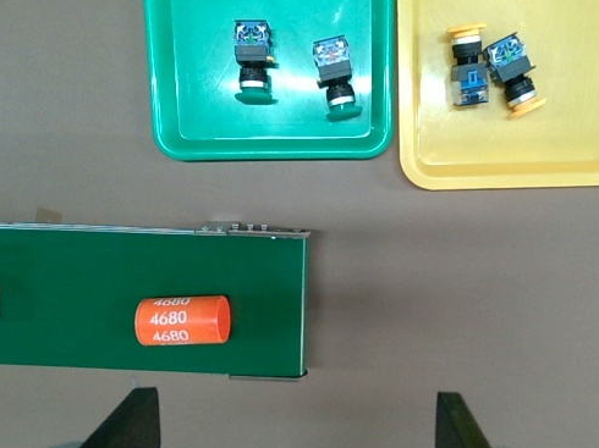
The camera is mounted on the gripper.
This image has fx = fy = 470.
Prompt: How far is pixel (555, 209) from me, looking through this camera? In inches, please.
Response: 20.1 inches

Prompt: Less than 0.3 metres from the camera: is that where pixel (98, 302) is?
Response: no

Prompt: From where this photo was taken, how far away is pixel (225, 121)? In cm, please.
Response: 52.7 centimetres

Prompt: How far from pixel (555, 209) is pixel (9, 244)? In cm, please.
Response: 58.4 centimetres

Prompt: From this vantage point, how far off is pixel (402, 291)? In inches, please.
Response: 21.3 inches

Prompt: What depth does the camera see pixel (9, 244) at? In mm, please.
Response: 501 millimetres

